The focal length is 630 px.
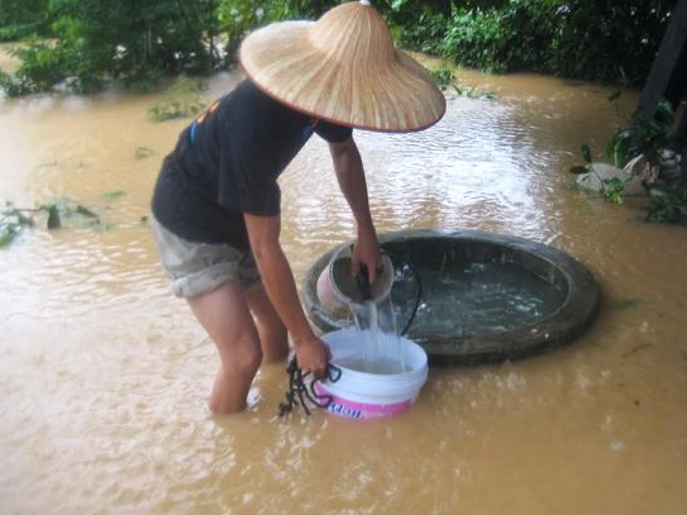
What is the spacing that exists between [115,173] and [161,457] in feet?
12.8

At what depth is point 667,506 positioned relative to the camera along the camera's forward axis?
2166mm

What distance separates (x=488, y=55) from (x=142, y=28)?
5.32 m

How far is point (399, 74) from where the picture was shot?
2.06 m

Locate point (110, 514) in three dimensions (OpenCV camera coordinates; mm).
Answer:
(-829, 915, 2271)

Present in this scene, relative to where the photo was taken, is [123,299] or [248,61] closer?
[248,61]

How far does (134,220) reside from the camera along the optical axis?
4.80 m

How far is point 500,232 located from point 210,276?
2.46m

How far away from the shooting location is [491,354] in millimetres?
2888

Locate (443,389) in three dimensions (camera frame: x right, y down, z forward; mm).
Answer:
(449, 590, 2822)

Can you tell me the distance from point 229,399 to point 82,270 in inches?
75.5

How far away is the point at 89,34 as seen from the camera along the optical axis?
29.3ft

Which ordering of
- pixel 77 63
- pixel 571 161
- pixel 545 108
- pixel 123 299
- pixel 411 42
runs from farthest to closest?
pixel 411 42 → pixel 77 63 → pixel 545 108 → pixel 571 161 → pixel 123 299

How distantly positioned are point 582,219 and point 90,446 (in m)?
3.51

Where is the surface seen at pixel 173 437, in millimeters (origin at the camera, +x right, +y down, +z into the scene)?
(-700, 742, 2622)

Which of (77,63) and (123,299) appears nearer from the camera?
(123,299)

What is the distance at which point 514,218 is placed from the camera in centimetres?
454

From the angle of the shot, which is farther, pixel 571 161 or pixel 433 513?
pixel 571 161

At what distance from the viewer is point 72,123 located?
25.3 ft

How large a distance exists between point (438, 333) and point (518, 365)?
47 cm

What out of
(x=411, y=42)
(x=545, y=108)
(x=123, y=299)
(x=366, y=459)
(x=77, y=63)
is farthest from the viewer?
(x=411, y=42)

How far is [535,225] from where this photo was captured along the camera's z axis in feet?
14.5

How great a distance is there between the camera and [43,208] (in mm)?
4804
